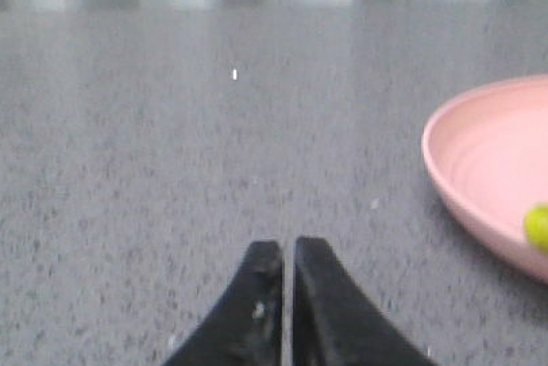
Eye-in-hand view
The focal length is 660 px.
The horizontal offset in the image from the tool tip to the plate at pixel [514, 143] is 12.8 cm to the right.
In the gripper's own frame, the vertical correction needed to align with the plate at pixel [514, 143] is 6.1 cm down.
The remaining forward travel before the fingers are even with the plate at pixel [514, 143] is 23.4 cm.
